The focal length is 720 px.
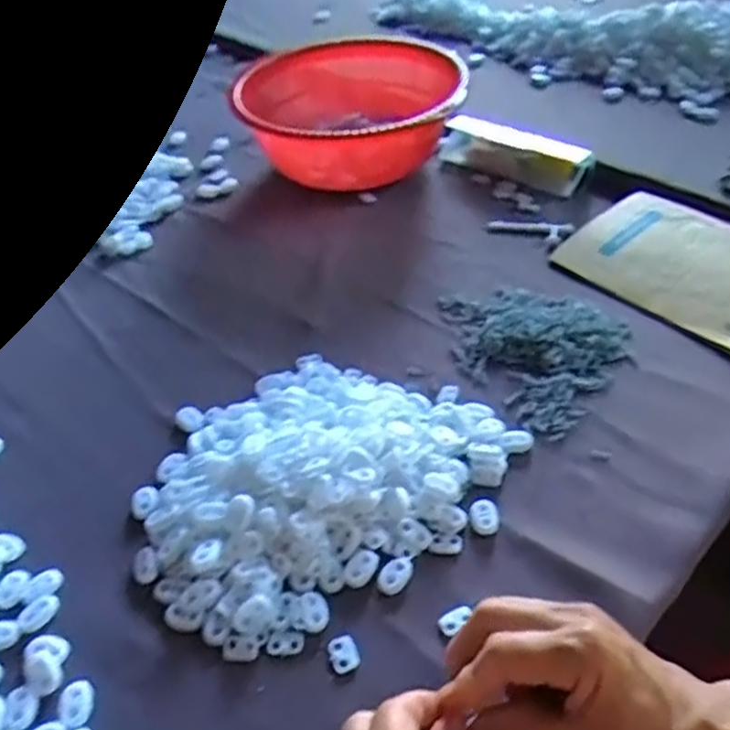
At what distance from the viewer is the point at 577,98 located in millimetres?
897

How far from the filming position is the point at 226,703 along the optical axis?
1.210 feet

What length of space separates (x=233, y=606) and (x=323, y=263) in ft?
1.151

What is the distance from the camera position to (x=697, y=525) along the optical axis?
42.7cm

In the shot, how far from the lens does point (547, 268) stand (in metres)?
0.623

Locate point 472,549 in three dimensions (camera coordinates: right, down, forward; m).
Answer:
(0.064, 0.110, 0.427)

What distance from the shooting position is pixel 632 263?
1.989 ft

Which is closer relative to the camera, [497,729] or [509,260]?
[497,729]

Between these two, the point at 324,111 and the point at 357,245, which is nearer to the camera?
the point at 357,245

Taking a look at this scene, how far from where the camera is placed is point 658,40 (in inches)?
34.64

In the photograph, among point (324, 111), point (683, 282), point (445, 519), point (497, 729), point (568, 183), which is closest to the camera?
point (497, 729)

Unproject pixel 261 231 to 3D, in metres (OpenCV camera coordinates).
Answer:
(-0.101, -0.130, 0.705)

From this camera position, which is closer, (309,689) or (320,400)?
(309,689)

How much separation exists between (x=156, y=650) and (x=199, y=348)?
258 mm

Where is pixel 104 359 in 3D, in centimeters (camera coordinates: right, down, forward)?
(-20.8, -0.4, 57.9)

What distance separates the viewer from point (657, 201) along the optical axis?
2.177 feet

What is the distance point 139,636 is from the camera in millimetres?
399

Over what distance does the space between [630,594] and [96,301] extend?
0.486 metres

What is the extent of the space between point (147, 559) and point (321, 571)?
10.5cm

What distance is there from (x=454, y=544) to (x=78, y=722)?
0.221 m

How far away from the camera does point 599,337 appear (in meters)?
0.545

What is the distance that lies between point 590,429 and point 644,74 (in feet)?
1.909

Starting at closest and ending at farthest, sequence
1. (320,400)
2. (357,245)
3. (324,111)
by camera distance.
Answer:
(320,400) → (357,245) → (324,111)
